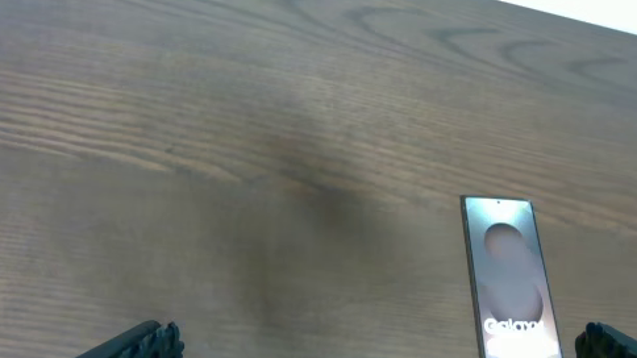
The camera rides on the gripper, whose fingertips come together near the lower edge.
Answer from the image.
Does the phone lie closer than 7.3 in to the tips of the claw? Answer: No.
